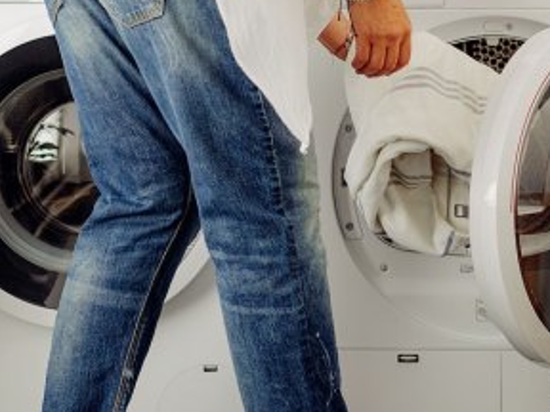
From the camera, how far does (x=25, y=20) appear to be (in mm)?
2089

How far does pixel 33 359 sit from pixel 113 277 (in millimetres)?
464

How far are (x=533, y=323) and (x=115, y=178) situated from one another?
1.71 feet

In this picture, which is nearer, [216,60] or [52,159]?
[216,60]

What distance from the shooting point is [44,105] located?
2117 millimetres

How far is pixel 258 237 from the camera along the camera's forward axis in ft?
5.19

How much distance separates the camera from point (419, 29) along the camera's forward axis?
2.05 metres

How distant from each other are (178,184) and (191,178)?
0.09 m

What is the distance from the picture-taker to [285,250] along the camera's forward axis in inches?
62.6

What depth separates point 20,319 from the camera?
83.6 inches

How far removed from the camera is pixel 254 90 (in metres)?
1.53

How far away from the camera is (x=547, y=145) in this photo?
1.84 metres

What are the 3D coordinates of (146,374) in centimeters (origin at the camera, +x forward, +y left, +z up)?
(214, 18, -24)

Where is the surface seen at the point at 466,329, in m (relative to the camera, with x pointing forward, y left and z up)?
(2.10, -0.27, -0.18)

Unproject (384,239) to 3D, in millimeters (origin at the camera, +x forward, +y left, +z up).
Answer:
(2052, -152, -46)

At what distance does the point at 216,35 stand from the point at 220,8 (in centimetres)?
4

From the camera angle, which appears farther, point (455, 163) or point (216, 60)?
point (455, 163)

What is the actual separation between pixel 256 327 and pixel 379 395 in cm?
56

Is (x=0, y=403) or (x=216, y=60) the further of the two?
(x=0, y=403)

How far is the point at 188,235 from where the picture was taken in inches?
69.4

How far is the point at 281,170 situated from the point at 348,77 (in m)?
0.42
